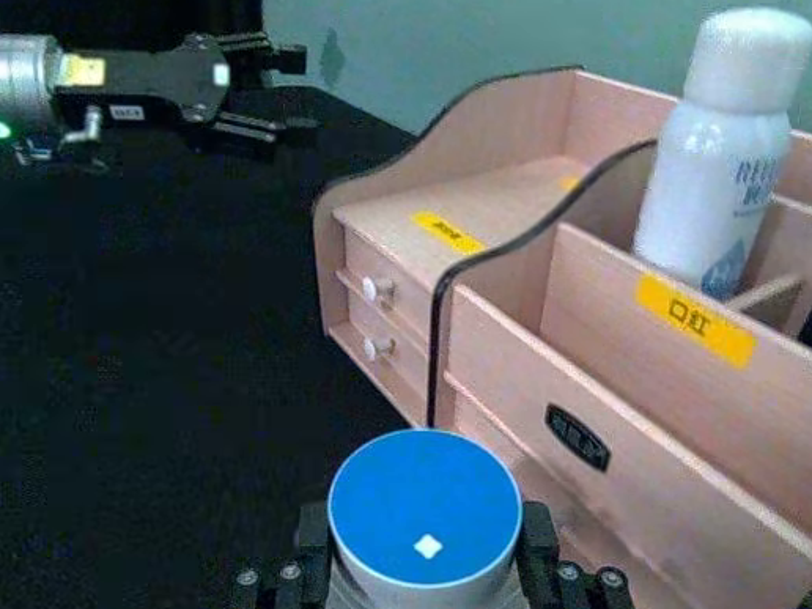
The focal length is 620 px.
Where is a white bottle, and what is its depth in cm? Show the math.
Location: (726, 137)
Edge pixels: (666, 123), (781, 166)
Size in pixels = sqrt((781 - 666)^2 + (166 - 123)^2) = 123 px
Real size: about 4.2 cm
Depth = focal length * real size / size in pixels = 620 * 4.2 / 123 = 21.2 cm
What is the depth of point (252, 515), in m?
0.276
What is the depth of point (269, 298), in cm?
42.4
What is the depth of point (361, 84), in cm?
79.8
